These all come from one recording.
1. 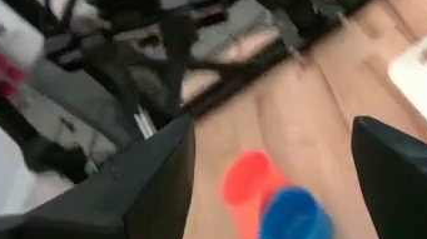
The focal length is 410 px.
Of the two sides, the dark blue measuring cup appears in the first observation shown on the right.
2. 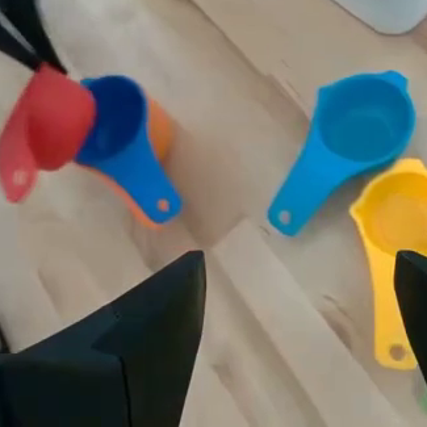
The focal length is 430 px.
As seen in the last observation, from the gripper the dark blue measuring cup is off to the left.
